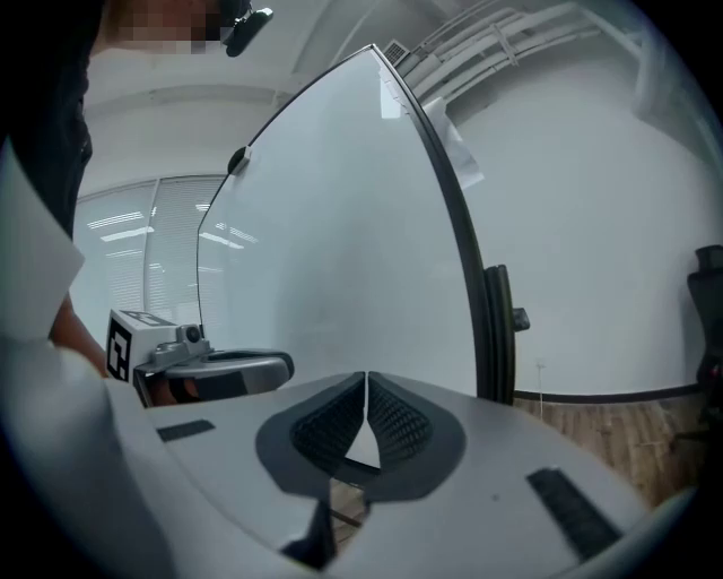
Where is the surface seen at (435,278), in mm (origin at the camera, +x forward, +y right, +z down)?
(184, 82, -11)

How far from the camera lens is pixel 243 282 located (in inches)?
16.54

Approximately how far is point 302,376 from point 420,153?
42.1cm

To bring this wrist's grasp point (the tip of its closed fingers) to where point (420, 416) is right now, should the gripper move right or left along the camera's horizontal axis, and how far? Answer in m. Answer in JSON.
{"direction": "right", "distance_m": 0.031}

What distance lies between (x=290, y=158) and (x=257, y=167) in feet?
0.573

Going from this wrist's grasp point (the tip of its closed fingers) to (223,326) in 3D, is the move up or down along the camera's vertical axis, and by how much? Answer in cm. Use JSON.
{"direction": "down", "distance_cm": 9.3}

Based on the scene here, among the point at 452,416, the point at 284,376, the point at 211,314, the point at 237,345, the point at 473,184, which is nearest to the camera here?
the point at 452,416

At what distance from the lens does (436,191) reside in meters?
0.175

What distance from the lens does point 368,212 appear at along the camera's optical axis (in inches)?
8.67

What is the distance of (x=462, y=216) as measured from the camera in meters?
0.159

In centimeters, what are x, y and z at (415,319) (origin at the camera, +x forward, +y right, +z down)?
(19.8, 6.3, 3.7)

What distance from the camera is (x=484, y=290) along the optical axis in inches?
5.88

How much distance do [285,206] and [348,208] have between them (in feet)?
0.536

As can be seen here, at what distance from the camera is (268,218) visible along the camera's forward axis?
34.2 centimetres

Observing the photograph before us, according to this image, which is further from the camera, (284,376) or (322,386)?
(284,376)

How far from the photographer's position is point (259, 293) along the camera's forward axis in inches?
14.72

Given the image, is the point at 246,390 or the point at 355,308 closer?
the point at 246,390

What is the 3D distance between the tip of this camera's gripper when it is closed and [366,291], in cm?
13.3

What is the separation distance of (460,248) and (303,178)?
298 mm

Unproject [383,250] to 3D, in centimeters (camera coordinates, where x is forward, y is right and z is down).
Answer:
(21.4, 2.6, -4.9)

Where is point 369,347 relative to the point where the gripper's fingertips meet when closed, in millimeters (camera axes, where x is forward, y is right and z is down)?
(125, 17, 29)

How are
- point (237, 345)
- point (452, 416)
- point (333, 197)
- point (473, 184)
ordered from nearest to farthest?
point (452, 416)
point (473, 184)
point (333, 197)
point (237, 345)

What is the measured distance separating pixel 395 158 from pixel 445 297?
0.628ft

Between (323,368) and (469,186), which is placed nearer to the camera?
(469,186)

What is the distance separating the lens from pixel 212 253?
1.929 feet

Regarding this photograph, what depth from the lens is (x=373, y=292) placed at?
224 millimetres

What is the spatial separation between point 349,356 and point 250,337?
34.4 cm
